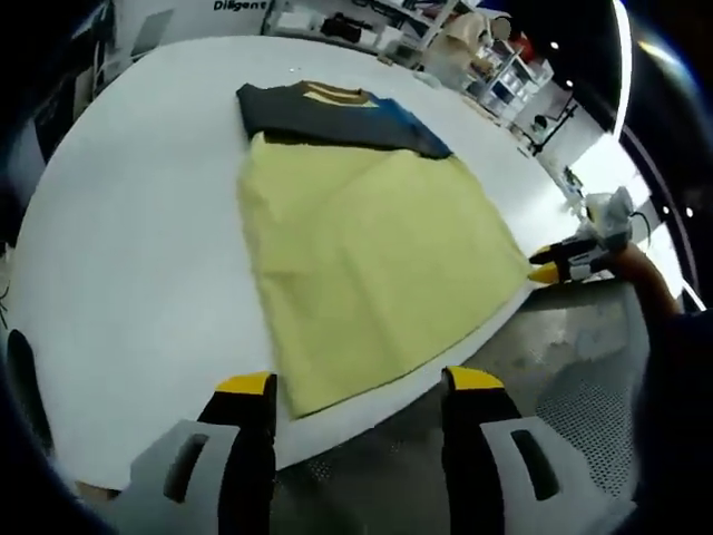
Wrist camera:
(1) How far is pixel (292, 426) from pixel (267, 260)? [cm]
Solution: The estimated distance from pixel (267, 260) to pixel (292, 426) is 11.3 cm.
(2) Can you see whether pixel (380, 225) or pixel (541, 243) is farther from the camera?
Solution: Given pixel (380, 225) and pixel (541, 243), the farther one from the lens is pixel (541, 243).
(3) What distance separates pixel (464, 282) from the camera? [cm]
Solution: The camera sees pixel (464, 282) at a depth of 23.3 cm.
(4) Given 5 cm, is pixel (292, 426) nearer the camera than that? True or false?
Solution: false
(5) Which of pixel (267, 260) and pixel (316, 451) is at the front, depth-wise?
Solution: Between pixel (267, 260) and pixel (316, 451), the lens is nearest to pixel (316, 451).
(6) If I drew a straight line from pixel (371, 155) to pixel (464, 282), how long would it be? [cm]
Solution: Measured in 3D, the distance from pixel (371, 155) to pixel (464, 282) is 18.9 cm.
